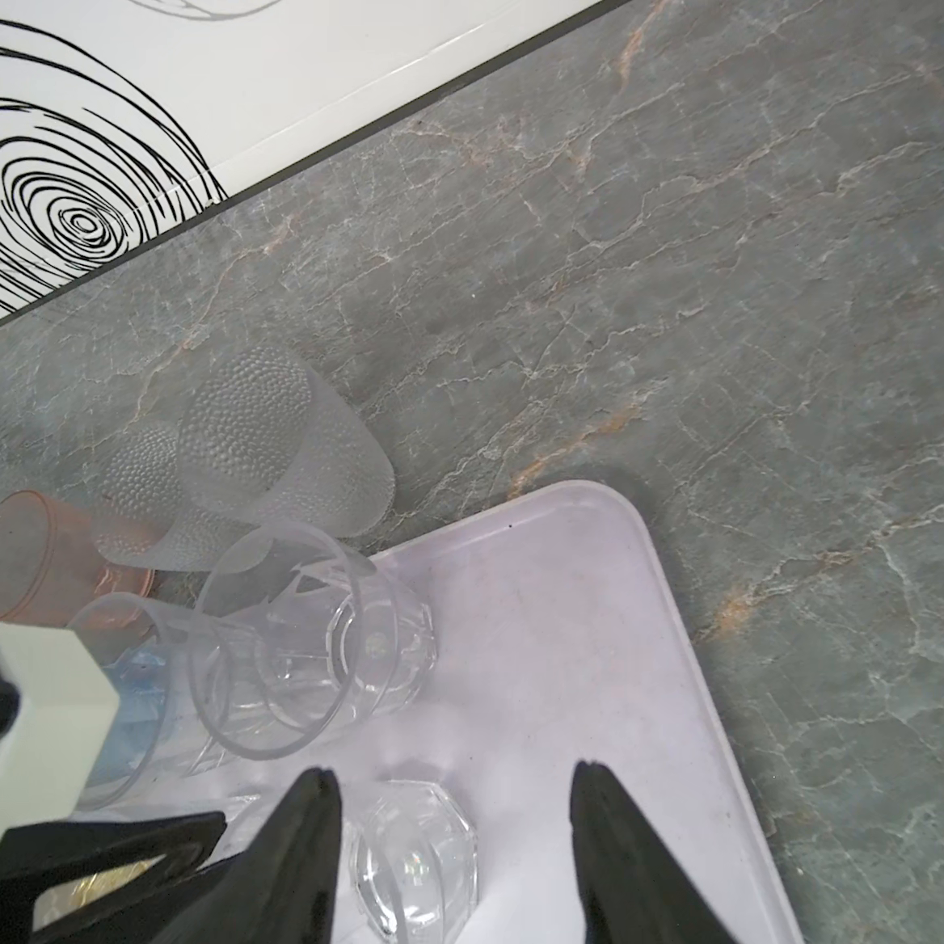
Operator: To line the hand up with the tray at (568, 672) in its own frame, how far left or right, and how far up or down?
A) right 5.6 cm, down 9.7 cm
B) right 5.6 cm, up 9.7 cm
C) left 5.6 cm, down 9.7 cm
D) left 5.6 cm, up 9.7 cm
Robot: A) right 5.6 cm, down 9.7 cm
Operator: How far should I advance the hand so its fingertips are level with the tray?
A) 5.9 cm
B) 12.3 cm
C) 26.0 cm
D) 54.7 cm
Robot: B) 12.3 cm
